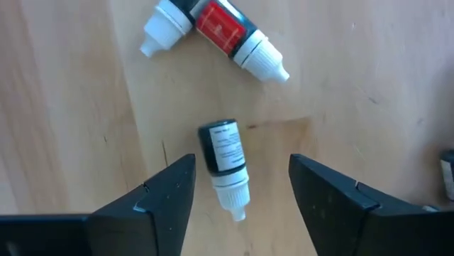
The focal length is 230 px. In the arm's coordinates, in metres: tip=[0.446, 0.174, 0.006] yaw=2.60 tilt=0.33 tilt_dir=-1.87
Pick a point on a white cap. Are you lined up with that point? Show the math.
White cap: at (232, 189)
Where the gripper would land: (248, 166)
Gap right in the image ≈ -0.007 m
Gap up in the image ≈ -0.009 m
Image right, in the arm's axes = (cos(yaw), sin(yaw)) = (cos(2.60), sin(2.60)) = (-0.857, 0.516)
Image up, in the arm's axes = (-sin(yaw), cos(yaw)) = (-0.516, -0.857)
Move = gap right × image right + gap up × image up = -0.007 × (-0.857, 0.516) + (-0.009) × (-0.516, -0.857) = (0.011, 0.004) m
Target = tip + move = (0.446, 0.174) + (0.011, 0.004) = (0.457, 0.178) m
Distance to move = √(0.011² + 0.004²) = 0.012 m
Lined up (within 0.02 m)? 0.012 < 0.02, so yes
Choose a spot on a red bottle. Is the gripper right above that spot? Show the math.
Red bottle: at (230, 35)
Where the gripper would land: (248, 166)
Gap right in the image ≈ -0.008 m
Gap up in the image ≈ 0.058 m
Image right, in the arm's axes = (cos(yaw), sin(yaw)) = (cos(2.60), sin(2.60)) = (-0.857, 0.516)
Image up, in the arm's axes = (-sin(yaw), cos(yaw)) = (-0.516, -0.857)
Move = gap right × image right + gap up × image up = -0.008 × (-0.857, 0.516) + 0.058 × (-0.516, -0.857) = (-0.023, -0.054) m
Target = tip + move = (0.446, 0.174) + (-0.023, -0.054) = (0.423, 0.120) m
Distance to move = √((-0.023)² + (-0.054)²) = 0.059 m
Lined up (within 0.02 m)? 0.059 ≥ 0.02, so no
